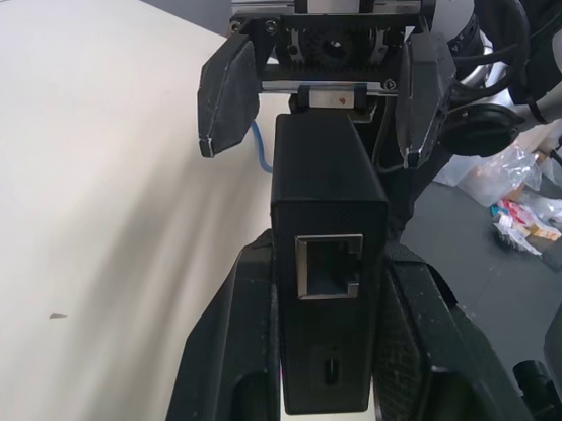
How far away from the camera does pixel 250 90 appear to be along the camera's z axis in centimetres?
14.4

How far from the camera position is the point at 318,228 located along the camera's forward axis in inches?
2.83

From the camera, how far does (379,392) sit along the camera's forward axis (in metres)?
0.08

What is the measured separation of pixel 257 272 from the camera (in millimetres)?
75

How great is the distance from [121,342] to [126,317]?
1.4 centimetres

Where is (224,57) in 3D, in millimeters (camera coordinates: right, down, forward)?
(-18, -49, 128)

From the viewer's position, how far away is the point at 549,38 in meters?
0.27

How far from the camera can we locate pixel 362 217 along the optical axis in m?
0.07

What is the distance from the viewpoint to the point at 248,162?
0.34m

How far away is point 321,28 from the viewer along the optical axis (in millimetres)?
154

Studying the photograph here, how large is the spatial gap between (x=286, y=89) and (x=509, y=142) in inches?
8.67

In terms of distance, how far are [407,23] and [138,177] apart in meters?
0.20

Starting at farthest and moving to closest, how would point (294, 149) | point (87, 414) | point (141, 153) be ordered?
1. point (141, 153)
2. point (87, 414)
3. point (294, 149)

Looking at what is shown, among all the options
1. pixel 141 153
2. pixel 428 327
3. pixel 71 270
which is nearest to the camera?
pixel 428 327

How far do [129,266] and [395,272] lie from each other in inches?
6.99

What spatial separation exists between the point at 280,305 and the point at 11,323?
0.15 metres

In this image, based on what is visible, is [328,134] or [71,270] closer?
[328,134]

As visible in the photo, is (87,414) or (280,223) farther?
(87,414)

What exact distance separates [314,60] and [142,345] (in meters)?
0.15

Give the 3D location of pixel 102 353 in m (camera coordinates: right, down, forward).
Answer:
(-0.079, 0.063, 0.177)

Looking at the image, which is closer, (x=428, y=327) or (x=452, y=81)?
(x=428, y=327)

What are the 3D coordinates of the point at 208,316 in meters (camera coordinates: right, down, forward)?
(-0.012, 0.018, 0.068)

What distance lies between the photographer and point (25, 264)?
0.635 ft
